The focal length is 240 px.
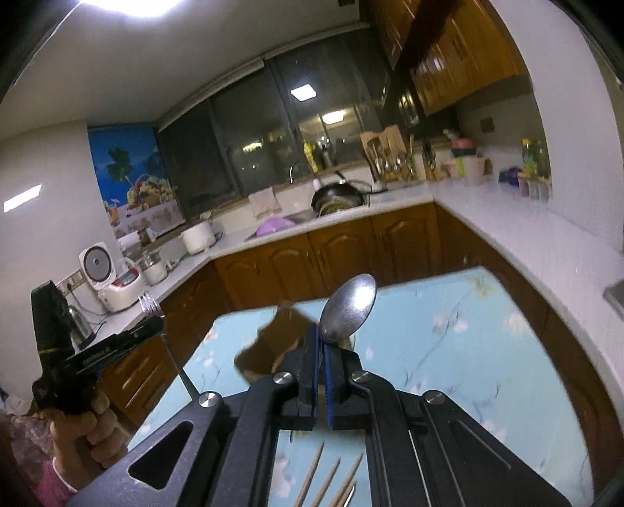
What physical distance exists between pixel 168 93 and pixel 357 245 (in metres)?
1.97

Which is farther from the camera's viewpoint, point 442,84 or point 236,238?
point 236,238

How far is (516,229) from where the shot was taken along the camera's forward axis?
17.93 inches

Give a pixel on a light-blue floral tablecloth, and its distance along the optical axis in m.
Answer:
(449,332), 0.351 m

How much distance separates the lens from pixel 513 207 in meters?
0.58

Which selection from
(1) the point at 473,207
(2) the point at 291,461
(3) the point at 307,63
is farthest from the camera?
(3) the point at 307,63

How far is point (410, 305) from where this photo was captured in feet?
1.49

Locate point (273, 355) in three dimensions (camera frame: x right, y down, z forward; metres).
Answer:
(-0.059, 0.122, 0.310)

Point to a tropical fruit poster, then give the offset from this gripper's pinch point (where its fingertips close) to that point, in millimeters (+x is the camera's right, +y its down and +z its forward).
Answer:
[129, 176], offset (-1551, -787, 1300)

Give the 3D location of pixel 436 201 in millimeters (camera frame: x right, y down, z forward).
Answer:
(544, -295, 954)

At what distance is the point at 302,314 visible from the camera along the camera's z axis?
0.871 ft

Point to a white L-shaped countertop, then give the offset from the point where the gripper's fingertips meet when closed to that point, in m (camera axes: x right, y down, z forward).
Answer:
(507, 226), offset (0.517, -0.144, 0.358)

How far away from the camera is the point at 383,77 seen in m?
1.30

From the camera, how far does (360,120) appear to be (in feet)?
4.85

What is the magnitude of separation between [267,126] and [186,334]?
1566 mm

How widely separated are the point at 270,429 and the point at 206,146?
2195 millimetres

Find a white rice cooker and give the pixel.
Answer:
[105, 281]

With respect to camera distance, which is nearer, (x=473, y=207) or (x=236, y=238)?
(x=473, y=207)

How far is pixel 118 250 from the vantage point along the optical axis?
120.3 centimetres

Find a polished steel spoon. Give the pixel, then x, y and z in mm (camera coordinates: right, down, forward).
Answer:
(349, 308), at (15, 19, 104)

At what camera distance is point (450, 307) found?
401 mm

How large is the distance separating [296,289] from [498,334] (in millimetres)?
1131
